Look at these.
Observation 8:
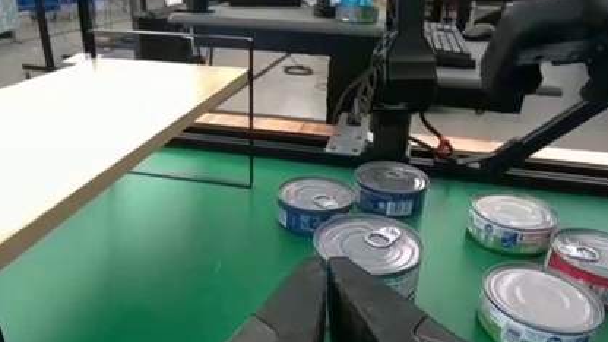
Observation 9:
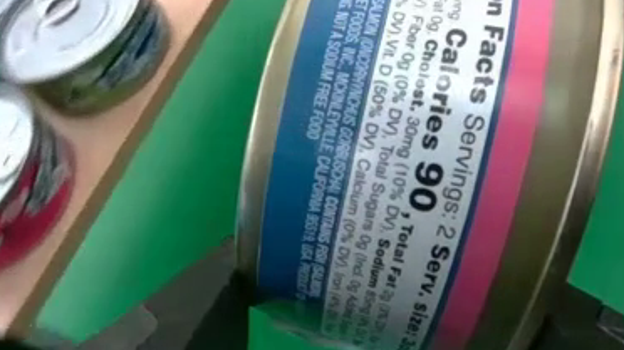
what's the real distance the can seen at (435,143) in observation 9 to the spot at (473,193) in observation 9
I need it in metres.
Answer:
approximately 0.008 m
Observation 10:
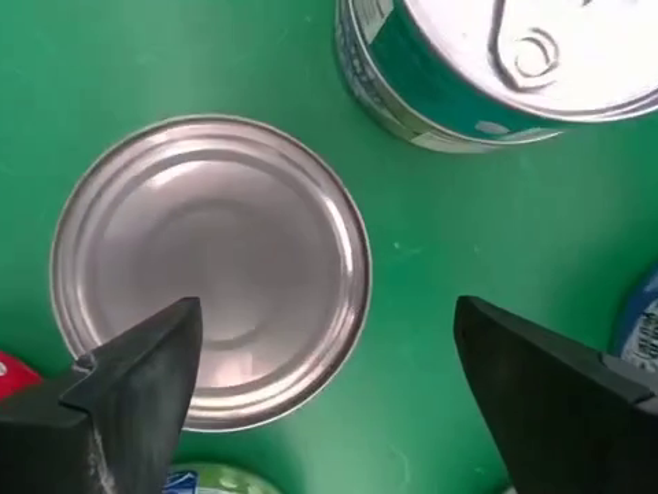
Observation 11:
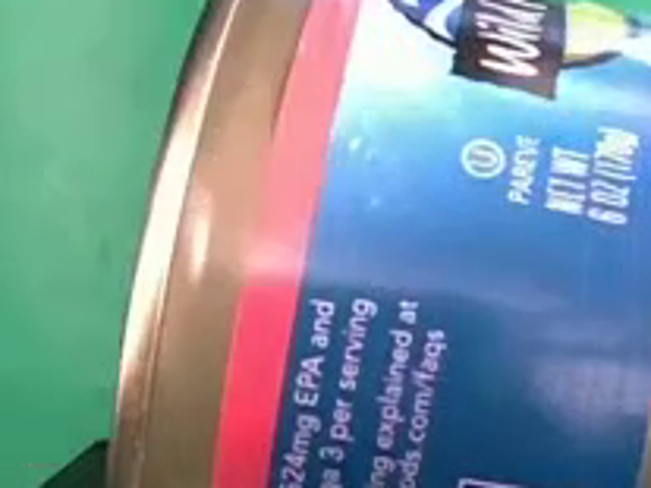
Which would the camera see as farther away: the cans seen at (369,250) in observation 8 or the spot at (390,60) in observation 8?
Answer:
the spot at (390,60) in observation 8
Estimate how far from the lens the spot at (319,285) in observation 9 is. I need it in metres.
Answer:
approximately 0.083 m
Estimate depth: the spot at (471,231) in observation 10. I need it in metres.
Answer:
approximately 0.160 m
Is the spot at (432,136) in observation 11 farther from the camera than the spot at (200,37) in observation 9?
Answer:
no
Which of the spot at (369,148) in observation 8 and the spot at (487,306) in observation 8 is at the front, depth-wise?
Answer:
the spot at (487,306) in observation 8
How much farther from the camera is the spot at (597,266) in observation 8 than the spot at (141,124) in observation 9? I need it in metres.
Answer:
0.143 m
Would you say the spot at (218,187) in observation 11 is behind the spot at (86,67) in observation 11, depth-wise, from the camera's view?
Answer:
no
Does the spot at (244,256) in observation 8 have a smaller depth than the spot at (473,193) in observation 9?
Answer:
no
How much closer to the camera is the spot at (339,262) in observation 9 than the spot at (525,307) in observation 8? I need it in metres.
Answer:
0.277 m
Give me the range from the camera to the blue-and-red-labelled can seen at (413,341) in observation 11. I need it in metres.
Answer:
approximately 0.077 m
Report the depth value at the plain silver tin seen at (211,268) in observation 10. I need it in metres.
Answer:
approximately 0.134 m
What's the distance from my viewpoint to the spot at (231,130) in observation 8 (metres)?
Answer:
approximately 0.731 m
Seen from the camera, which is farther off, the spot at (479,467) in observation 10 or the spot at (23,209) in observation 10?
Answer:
the spot at (479,467) in observation 10
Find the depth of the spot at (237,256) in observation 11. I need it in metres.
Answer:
approximately 0.078 m
